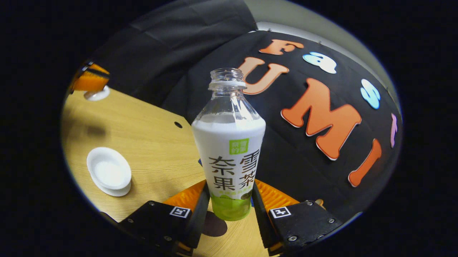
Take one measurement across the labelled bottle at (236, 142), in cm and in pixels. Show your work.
Physical size ≈ 5.2 cm
Edges: (198, 152), (263, 135)
Size in pixels = √((263 - 198)² + (152 - 135)²) = 67 px
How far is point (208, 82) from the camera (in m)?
0.615
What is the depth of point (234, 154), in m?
0.079
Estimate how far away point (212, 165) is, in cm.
8.6
